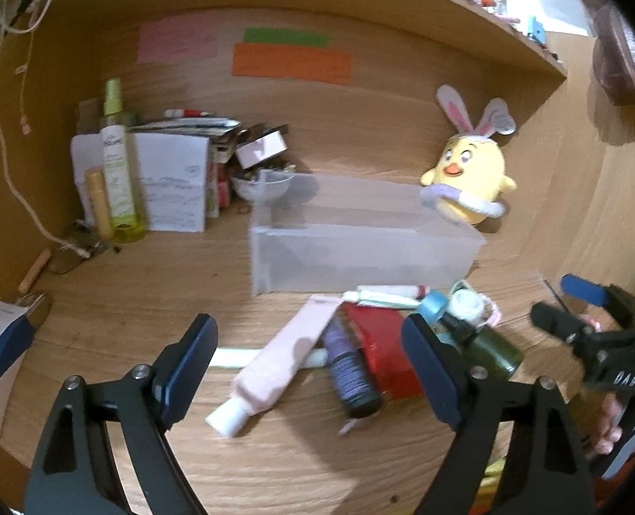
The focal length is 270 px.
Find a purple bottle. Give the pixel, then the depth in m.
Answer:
[351, 368], 0.168 m

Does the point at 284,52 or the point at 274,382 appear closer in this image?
the point at 274,382

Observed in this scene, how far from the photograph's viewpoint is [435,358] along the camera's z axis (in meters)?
0.078

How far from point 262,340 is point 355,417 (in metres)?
0.104

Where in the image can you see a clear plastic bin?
(366, 242)

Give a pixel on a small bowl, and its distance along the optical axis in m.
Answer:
(262, 186), 0.292 m

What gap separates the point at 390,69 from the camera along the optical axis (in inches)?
15.23

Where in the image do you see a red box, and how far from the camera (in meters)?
(381, 348), 0.179 meters

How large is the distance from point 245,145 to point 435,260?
305 millimetres

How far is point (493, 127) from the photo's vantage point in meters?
0.389

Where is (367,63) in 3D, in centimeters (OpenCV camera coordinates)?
(9.2, -34.3, 37.6)

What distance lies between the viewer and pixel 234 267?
29.2 cm

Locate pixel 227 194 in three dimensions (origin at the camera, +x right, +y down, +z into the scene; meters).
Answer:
(-0.136, -0.095, 0.381)

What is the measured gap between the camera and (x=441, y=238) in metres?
0.251

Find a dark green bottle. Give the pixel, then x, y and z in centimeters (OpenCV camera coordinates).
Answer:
(494, 351), at (15.0, 8.2, 18.1)

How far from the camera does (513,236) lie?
42.1 cm

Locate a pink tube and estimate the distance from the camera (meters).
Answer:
(282, 356), 0.183 meters

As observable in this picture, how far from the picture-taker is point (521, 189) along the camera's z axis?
0.389m

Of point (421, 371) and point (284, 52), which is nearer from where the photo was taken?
point (421, 371)

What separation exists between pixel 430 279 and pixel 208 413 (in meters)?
0.260

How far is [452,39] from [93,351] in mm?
674

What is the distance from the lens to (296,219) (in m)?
0.389

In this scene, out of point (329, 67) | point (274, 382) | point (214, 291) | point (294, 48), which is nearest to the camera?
point (274, 382)
